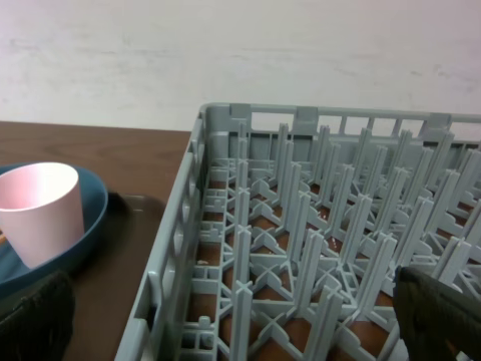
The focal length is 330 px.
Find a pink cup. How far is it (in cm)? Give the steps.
Location: (32, 196)
Opposite edges: (17, 168), (69, 247)
Size in the image = √((69 - 17)² + (247 - 168)²) = 95 px
True size ≈ 8.9 cm
Distance from the camera = focal length × true size / size in the image = 330 × 8.9 / 95 = 30.9 cm
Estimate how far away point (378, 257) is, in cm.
24.9
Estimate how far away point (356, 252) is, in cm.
31.5
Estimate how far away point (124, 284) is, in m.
0.31
